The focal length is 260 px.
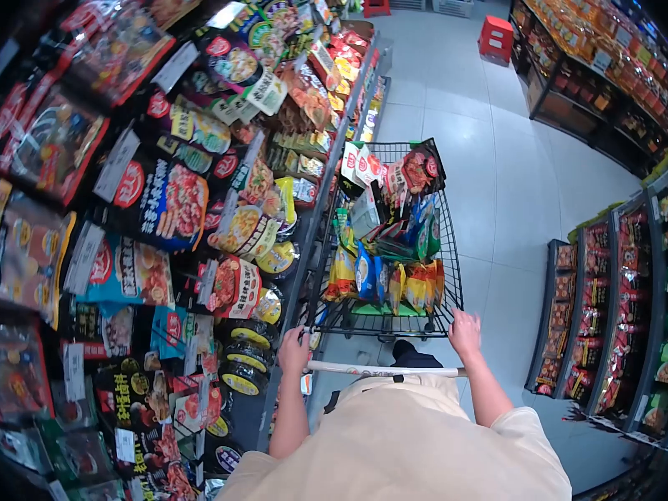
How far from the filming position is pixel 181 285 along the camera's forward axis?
0.58 metres

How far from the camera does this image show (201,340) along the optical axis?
0.72 metres

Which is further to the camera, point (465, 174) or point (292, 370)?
point (465, 174)

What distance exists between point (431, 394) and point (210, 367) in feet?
2.41

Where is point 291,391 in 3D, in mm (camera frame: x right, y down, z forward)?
(-99, 328, 528)

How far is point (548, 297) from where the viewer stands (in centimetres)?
125.6

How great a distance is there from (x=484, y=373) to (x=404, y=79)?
7.888 feet

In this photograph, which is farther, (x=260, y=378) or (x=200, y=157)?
(x=260, y=378)

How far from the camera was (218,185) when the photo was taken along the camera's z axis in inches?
27.17

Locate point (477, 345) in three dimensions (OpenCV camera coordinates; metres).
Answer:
(0.360, 0.236, 0.540)

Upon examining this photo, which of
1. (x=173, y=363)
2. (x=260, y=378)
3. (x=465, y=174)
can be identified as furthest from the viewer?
(x=465, y=174)

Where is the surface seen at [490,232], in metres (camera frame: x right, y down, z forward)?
(1.091, -0.133, 1.554)

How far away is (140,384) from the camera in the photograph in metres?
0.46

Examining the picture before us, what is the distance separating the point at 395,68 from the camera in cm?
195.8

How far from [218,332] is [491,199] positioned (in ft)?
6.24

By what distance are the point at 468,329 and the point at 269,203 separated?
84.1 cm

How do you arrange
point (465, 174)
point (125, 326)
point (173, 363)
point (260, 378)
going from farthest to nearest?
1. point (465, 174)
2. point (260, 378)
3. point (173, 363)
4. point (125, 326)

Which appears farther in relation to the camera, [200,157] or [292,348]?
[292,348]

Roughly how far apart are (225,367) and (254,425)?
1.052ft

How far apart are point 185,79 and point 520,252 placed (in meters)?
2.01

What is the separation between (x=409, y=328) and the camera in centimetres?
141.5

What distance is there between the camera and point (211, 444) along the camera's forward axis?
92.5cm

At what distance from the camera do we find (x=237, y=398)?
0.96 m
